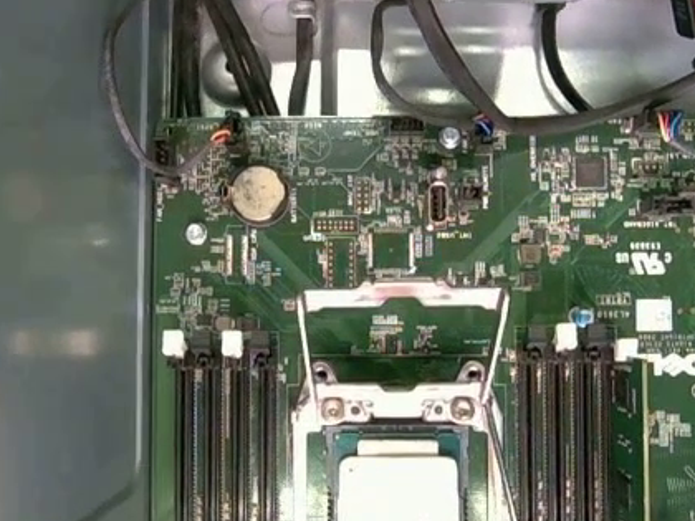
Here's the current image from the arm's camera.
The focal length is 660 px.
From the look of it, the point at [666, 123] is 8.8in from the camera.
The scene depth at the seated cpu seen at [399, 497] is 8.9in.
Along the camera's viewing axis, the point at [115, 119] is 8.6in out.
As for the point at [661, 267] and the point at [80, 411], the farther away is the point at [661, 267].
The depth of the point at [692, 420] is 9.2in.
